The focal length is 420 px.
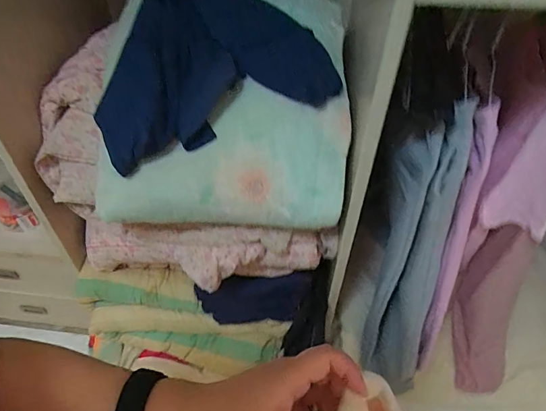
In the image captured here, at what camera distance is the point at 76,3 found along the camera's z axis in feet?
1.927

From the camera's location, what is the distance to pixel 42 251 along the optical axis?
918 millimetres

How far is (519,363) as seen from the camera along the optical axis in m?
1.107

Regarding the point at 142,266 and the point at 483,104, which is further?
the point at 142,266

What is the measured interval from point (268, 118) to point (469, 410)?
0.933 meters

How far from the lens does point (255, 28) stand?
0.673m

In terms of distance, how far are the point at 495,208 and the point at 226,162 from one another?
46.1cm

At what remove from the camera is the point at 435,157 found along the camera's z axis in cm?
65.7

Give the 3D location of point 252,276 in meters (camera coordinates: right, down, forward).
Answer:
(-0.045, 0.151, 0.904)

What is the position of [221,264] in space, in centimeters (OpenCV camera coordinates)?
(-9.3, 10.5, 75.1)

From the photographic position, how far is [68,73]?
677 millimetres

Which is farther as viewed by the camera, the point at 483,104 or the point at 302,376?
the point at 483,104

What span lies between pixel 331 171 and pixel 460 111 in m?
0.208

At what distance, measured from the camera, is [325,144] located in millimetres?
677

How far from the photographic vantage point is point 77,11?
62.3cm

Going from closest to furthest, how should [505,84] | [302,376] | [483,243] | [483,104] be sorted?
[302,376] < [483,104] < [505,84] < [483,243]

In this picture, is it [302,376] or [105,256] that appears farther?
[105,256]

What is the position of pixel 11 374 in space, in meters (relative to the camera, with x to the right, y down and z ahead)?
(-0.204, 0.132, 0.319)

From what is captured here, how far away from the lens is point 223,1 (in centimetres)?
60.3

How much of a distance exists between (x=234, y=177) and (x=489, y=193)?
0.433 metres

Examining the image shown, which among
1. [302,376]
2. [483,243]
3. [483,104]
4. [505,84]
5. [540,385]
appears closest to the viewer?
[302,376]

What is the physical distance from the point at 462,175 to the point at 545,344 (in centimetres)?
72.1

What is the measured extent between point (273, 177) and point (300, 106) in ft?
0.392
